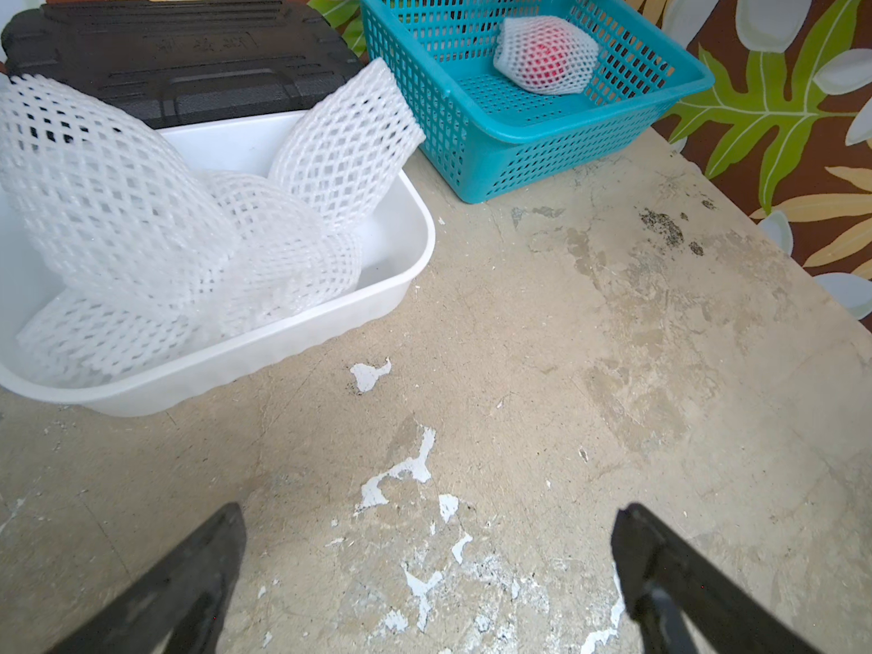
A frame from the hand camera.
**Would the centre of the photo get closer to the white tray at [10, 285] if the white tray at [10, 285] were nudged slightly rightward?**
Yes

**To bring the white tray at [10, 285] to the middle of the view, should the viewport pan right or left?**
Left

